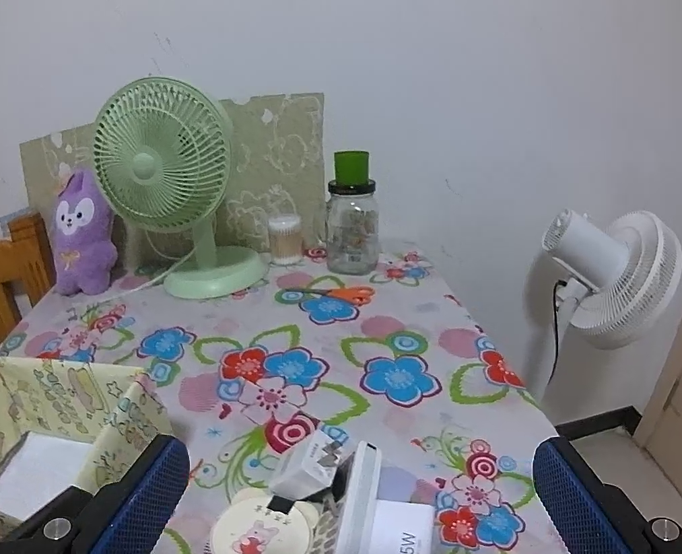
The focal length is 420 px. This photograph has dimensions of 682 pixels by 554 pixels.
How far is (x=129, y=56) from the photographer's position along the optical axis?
0.588 meters

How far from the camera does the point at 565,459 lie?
0.277ft

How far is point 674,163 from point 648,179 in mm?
111

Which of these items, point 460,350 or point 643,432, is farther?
point 643,432

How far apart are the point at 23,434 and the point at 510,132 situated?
88.8 centimetres

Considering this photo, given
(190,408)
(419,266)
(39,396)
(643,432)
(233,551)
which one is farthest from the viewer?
(643,432)

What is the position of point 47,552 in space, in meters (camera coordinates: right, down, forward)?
(-0.057, 0.050, 0.051)

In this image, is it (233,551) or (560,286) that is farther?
(560,286)

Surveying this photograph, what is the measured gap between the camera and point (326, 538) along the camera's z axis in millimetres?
218

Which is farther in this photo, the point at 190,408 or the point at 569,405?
the point at 569,405

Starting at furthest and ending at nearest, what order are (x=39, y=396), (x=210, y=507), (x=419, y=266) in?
(x=419, y=266) → (x=39, y=396) → (x=210, y=507)

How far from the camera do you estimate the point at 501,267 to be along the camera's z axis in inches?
33.25

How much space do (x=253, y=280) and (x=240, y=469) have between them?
367 millimetres

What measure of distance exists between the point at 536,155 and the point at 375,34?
0.393 meters

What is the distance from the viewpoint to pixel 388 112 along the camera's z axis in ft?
2.279

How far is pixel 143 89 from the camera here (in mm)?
446

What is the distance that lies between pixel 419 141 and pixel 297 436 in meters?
0.571

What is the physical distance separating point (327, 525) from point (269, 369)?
0.222m

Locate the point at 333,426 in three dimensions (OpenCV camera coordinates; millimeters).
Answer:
(-7, 132, 352)

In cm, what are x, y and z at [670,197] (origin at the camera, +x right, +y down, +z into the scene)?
(84.0, -23.3, 80.9)

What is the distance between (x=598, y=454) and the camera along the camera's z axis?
1.087m

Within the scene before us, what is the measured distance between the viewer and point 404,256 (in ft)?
2.367

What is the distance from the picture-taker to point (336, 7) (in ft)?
1.984
